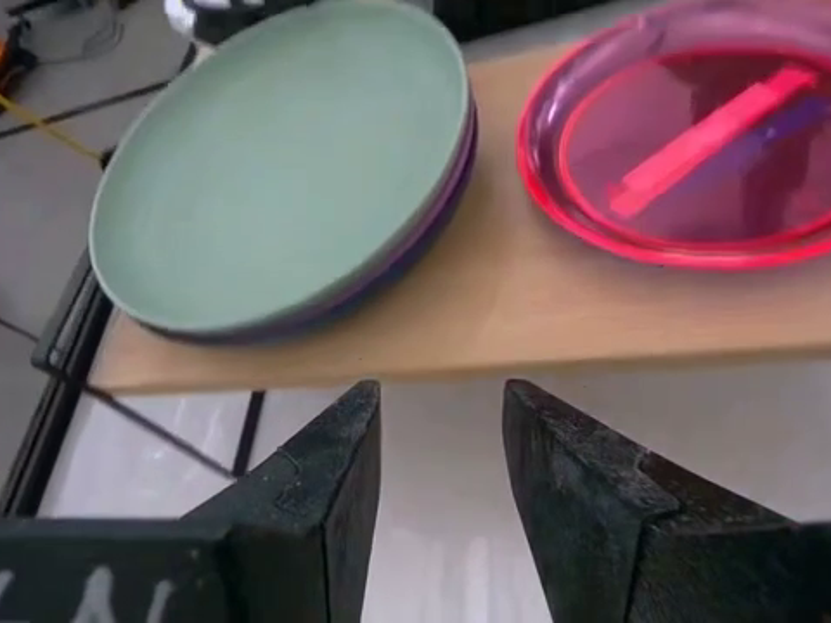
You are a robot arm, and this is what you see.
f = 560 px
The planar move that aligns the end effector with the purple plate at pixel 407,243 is 0.5 centimeters to the left and 0.6 centimeters up.
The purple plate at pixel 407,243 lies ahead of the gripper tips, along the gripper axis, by 12.7 centimeters.
